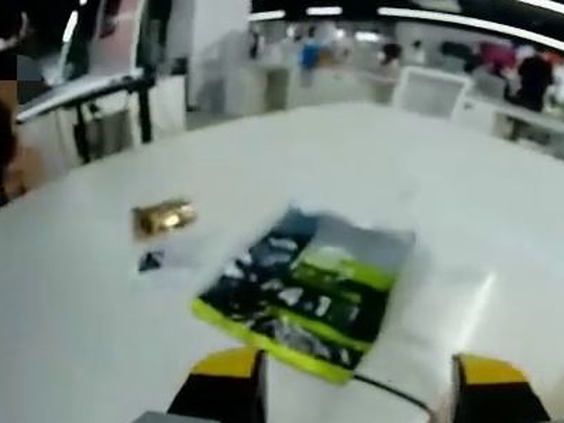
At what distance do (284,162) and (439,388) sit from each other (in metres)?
0.35

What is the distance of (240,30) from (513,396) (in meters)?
4.82

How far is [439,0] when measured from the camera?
332.7 cm

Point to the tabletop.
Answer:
(76, 329)

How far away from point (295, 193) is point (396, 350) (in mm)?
224

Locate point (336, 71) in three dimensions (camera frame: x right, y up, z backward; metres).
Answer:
(0.415, 1.221, -2.367)

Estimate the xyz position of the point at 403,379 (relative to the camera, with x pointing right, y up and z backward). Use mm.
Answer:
(49, -75, -108)

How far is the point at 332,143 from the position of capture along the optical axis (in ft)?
1.64

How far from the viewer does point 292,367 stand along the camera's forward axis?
0.15m

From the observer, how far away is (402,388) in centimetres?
10.4

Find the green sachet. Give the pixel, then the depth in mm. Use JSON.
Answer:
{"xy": [308, 292], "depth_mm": 195}

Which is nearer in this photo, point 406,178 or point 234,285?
point 234,285

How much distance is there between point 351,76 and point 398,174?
7.407 ft

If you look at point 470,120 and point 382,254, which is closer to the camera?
point 382,254

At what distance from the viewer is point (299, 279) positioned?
206 mm

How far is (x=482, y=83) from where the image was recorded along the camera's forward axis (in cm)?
312.8

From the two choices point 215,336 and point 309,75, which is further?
point 309,75

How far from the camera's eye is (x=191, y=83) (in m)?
3.89

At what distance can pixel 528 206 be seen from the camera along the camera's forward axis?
30.3 cm
